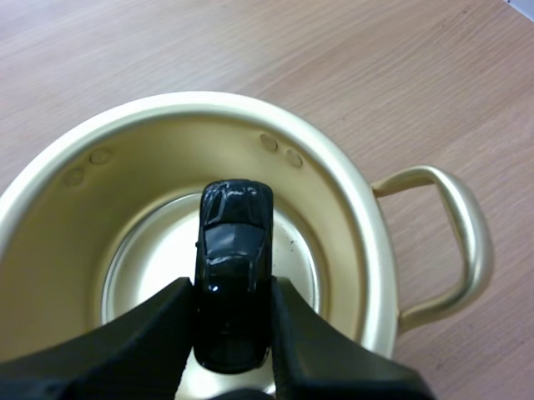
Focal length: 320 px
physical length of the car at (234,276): 0.067 m
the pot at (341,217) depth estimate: 0.127 m
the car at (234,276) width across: 0.026 m
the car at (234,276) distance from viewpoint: 0.107 m
